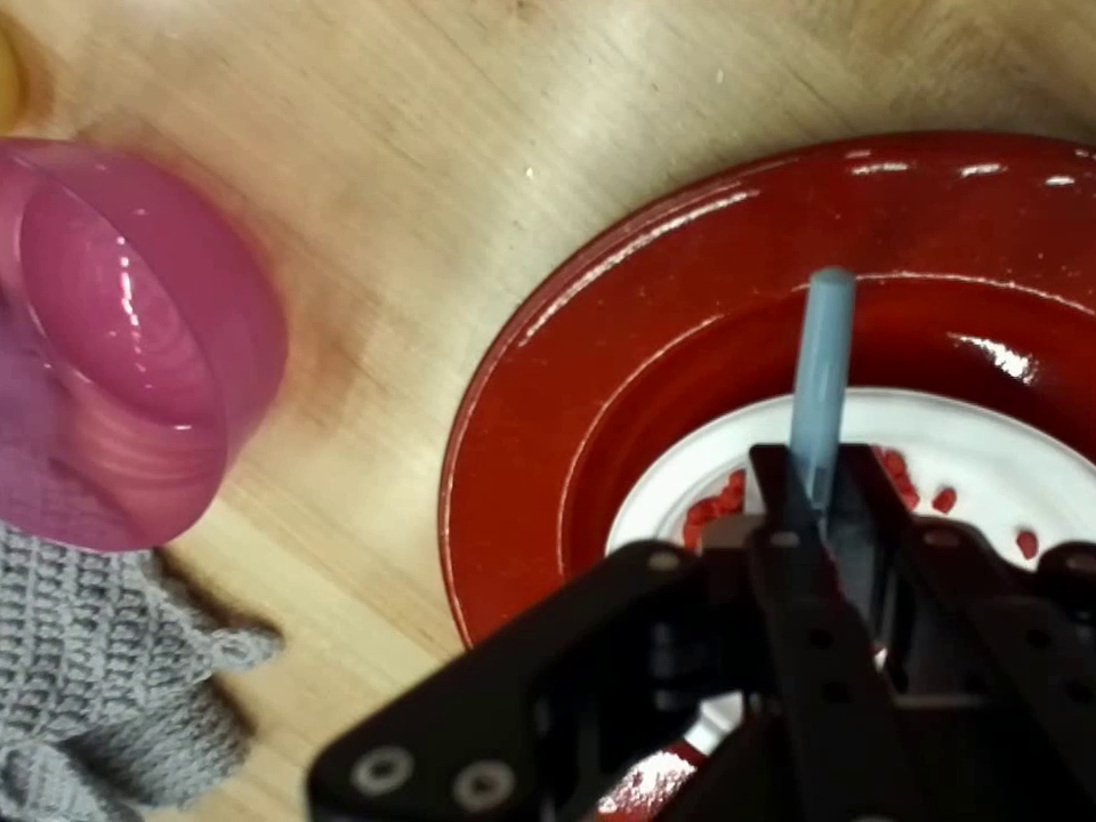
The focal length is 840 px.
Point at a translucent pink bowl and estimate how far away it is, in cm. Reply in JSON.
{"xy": [109, 317], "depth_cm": 26.0}
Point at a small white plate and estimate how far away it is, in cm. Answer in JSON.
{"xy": [1026, 483], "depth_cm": 20.6}
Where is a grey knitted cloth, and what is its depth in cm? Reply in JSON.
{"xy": [88, 728], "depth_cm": 31.1}
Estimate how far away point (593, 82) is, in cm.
19.8
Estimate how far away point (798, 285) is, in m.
0.195
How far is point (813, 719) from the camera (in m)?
0.082
